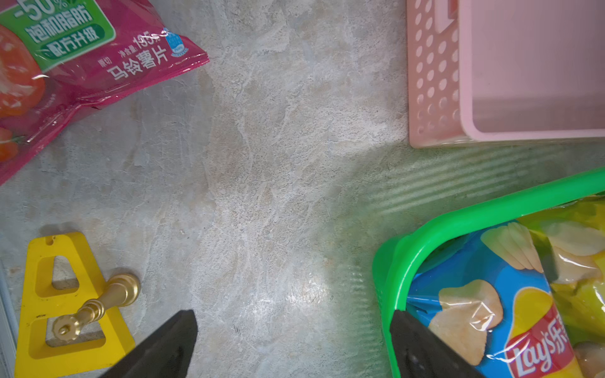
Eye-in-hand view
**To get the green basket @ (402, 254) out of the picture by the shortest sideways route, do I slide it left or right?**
Right

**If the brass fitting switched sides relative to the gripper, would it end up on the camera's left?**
No

